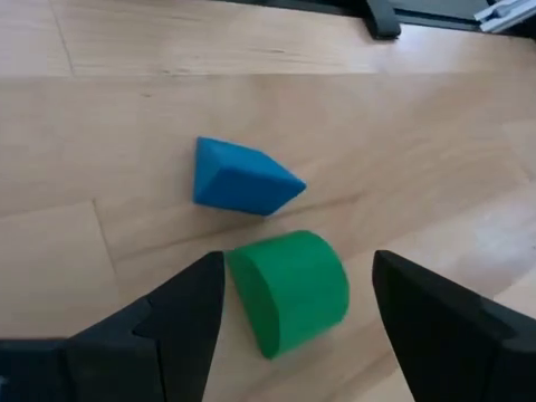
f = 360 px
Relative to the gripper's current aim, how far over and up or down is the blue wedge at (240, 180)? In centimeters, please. left 1.8 / up 2.3
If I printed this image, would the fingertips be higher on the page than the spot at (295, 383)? yes
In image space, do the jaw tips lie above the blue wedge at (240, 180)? no
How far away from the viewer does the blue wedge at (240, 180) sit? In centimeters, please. 11.3
